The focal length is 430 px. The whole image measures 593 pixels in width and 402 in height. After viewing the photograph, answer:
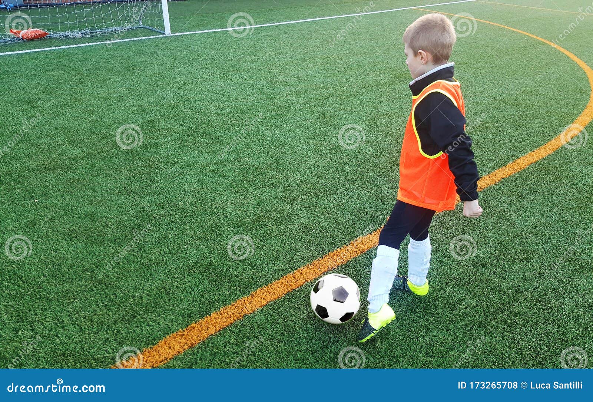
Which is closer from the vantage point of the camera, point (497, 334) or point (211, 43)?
point (497, 334)

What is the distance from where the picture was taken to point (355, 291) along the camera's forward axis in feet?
7.87

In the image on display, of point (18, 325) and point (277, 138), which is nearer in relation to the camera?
point (18, 325)

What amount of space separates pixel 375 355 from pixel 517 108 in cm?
429

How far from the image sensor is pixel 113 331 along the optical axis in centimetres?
225

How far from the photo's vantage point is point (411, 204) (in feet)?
6.98

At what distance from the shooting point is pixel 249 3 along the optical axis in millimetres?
13984

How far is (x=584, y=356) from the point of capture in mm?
2189

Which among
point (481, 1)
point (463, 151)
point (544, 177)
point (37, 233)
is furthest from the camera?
point (481, 1)

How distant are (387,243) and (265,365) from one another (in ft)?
2.81

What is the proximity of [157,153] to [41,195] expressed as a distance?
1074 millimetres

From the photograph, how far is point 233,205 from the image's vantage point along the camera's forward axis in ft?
11.0

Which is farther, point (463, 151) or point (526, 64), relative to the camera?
point (526, 64)

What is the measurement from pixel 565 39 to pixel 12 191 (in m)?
10.2

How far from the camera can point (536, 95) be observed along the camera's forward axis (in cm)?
570

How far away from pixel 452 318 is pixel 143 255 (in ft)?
6.35

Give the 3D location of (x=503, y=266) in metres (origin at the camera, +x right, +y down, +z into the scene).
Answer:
(1.34, 0.43, 2.78)

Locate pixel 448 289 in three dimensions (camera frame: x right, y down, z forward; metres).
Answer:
(0.92, 0.54, 2.60)

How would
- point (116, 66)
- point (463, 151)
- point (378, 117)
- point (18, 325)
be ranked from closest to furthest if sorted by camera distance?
point (463, 151) < point (18, 325) < point (378, 117) < point (116, 66)

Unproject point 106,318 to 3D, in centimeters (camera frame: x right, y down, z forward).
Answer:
(-103, 64, 233)

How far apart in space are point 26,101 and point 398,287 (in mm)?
5074

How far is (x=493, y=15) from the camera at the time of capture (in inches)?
467

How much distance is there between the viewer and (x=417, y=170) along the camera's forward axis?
6.77 ft
